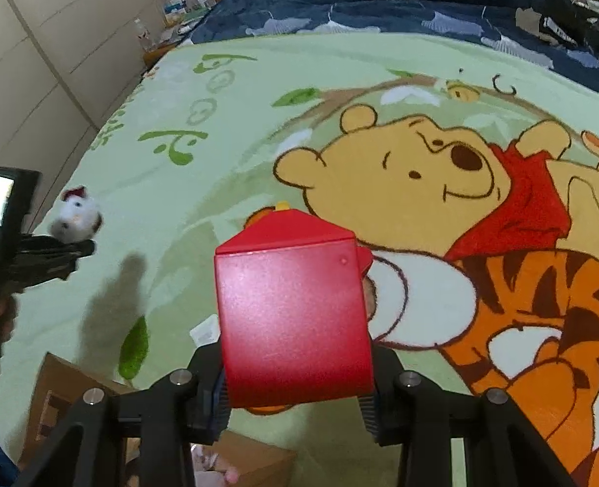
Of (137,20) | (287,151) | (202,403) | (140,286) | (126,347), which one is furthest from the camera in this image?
(137,20)

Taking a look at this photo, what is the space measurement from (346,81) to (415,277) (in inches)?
16.17

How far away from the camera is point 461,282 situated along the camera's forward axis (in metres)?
0.306

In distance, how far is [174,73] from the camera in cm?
70.6

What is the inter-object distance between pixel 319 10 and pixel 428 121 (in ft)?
2.334

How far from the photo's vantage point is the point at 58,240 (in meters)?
0.252

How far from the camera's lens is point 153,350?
0.341 meters

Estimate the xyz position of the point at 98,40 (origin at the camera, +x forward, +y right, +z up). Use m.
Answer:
(0.948, -0.958, 0.971)

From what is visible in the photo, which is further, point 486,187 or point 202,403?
point 486,187

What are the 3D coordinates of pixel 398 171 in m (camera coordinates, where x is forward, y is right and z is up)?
(0.399, 0.140, 0.101)

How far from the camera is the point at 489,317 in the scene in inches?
11.04

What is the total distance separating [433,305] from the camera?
304 mm

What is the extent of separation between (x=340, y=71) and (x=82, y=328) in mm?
675

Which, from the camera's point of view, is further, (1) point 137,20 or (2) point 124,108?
(1) point 137,20

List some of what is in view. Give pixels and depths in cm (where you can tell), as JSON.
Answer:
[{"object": "dark quilt", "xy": [398, 10], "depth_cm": 70.3}, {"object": "open cardboard box", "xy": [252, 465]}, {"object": "red box", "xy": [293, 313], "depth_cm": 7.7}]

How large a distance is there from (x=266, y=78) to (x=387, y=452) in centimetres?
68.8

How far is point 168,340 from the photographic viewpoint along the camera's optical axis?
13.57 inches

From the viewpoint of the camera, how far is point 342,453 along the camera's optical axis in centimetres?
25.0
